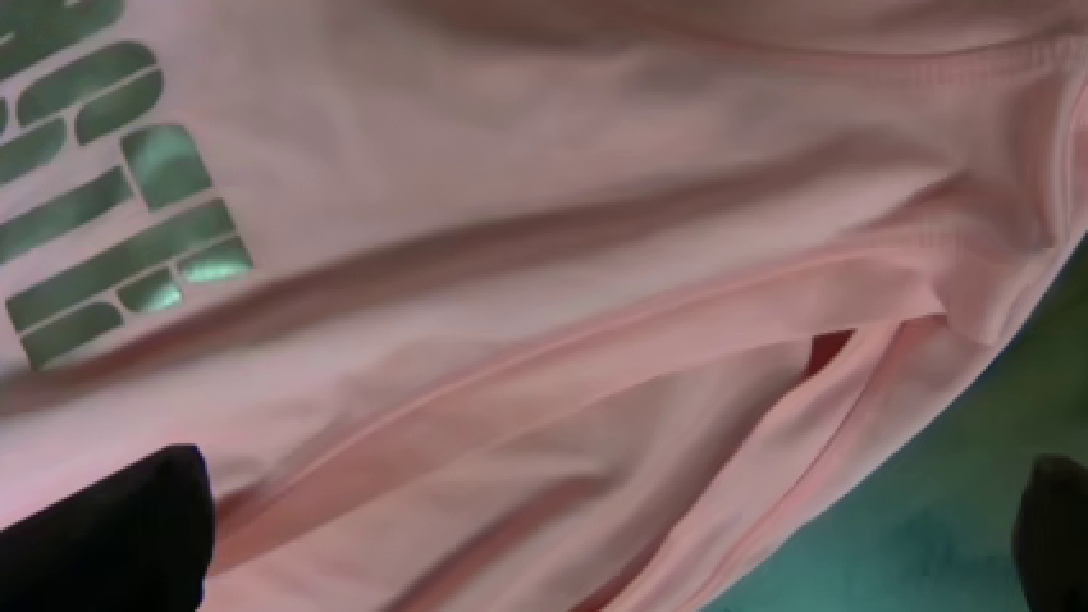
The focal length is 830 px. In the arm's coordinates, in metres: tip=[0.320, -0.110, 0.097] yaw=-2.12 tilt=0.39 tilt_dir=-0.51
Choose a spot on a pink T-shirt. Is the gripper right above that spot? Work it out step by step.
Pink T-shirt: pixel (354, 170)
Spot straight below the gripper: (620, 345)
Offset right in the image ≈ -0.064 m
Offset up in the image ≈ 0.041 m
Image right, in the arm's axes = (cos(yaw), sin(yaw)) = (cos(-2.12), sin(-2.12)) = (-0.522, -0.853)
Image up, in the arm's axes = (-sin(yaw), cos(yaw)) = (0.853, -0.522)
Move = offset right × image right + offset up × image up = -0.064 × (-0.522, -0.853) + 0.041 × (0.853, -0.522) = (0.068, 0.033) m
Goal = tip + move = (0.320, -0.110) + (0.068, 0.033) = (0.388, -0.077) m
Distance to move = √(0.068² + 0.033²) = 0.076 m
Lined up (within 0.02 m)? 0.076 ≥ 0.02, so no
